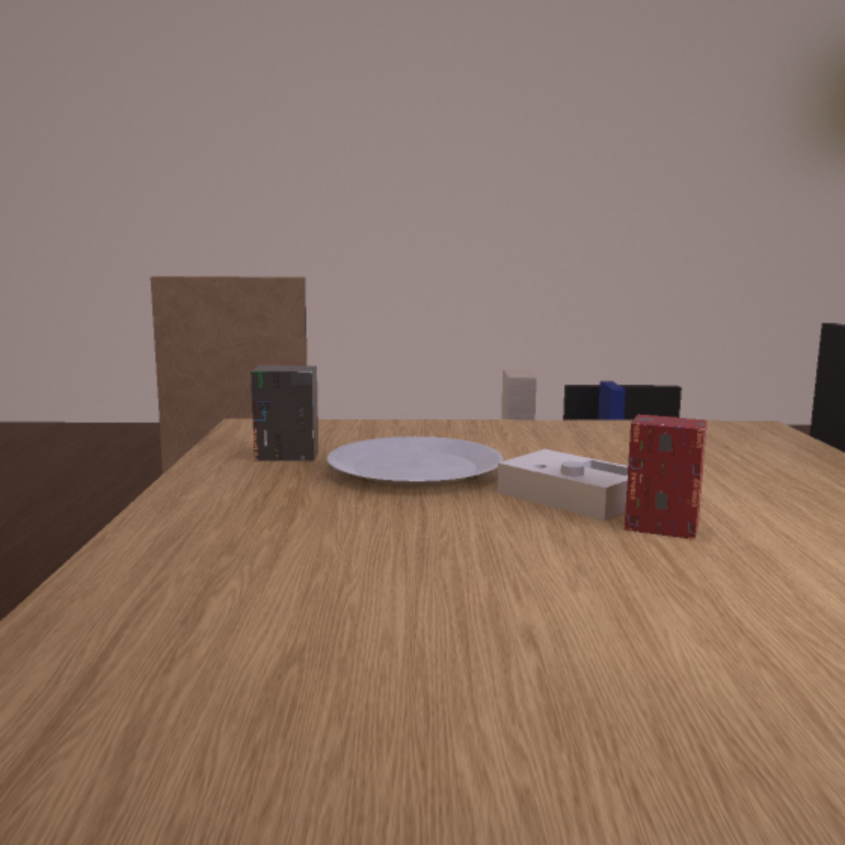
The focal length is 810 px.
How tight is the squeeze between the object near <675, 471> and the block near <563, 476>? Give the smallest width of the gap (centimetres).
Approx. 1.4 cm
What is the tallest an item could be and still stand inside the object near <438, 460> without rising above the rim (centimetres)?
Approx. 1.4 cm
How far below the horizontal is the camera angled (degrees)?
Approx. 12°
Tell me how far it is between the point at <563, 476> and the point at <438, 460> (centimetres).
Approx. 23.7 cm
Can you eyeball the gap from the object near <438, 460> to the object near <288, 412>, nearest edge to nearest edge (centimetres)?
Approx. 3.0 cm
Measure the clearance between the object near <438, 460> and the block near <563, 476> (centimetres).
Approx. 2.6 cm
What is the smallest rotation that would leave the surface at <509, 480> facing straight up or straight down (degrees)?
Approx. 90°
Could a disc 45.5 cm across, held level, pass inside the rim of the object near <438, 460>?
No
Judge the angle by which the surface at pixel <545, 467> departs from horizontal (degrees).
Approx. 3°
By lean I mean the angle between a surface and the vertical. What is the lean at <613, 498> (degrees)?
Approx. 0°
